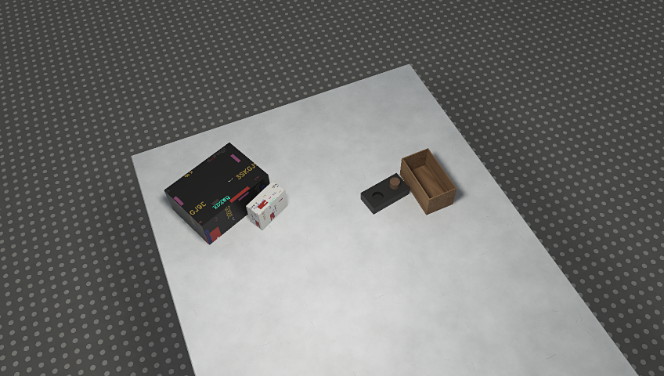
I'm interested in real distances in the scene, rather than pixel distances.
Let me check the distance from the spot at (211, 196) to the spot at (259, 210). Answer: 10 centimetres
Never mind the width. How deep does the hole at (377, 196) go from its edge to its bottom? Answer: 1 centimetre
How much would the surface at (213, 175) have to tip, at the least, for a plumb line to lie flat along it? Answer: 90°
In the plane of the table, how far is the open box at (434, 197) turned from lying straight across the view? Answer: 66°
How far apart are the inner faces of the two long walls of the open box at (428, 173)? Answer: 6 centimetres
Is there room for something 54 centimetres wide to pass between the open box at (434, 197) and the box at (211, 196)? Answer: No
